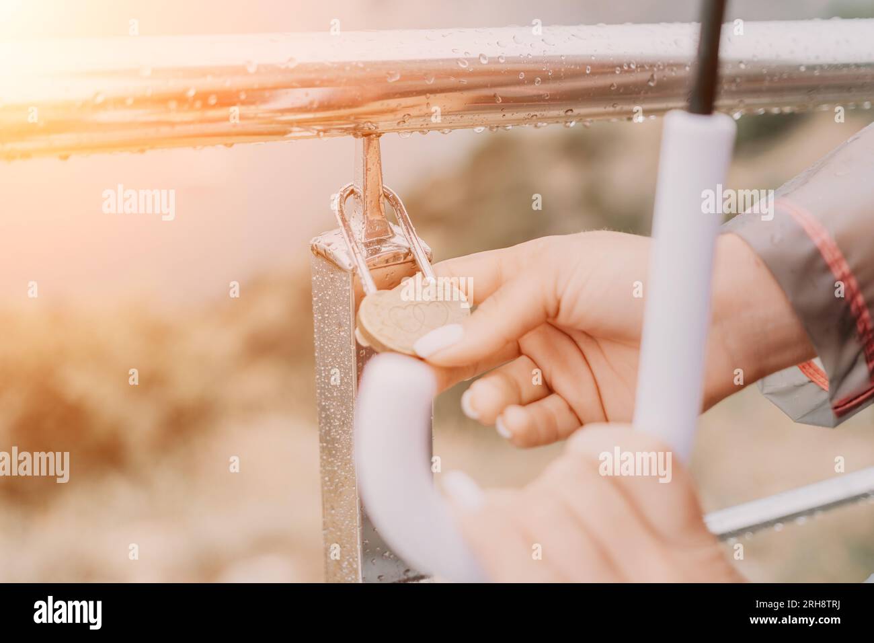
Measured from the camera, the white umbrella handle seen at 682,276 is 39 centimeters away.
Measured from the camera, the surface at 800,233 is 63 centimeters away.
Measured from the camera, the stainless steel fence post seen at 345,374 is 55 centimeters away.
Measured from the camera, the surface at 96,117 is 50 centimeters away.
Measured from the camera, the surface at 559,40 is 58 centimeters away.
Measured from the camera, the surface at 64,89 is 49 centimeters away.
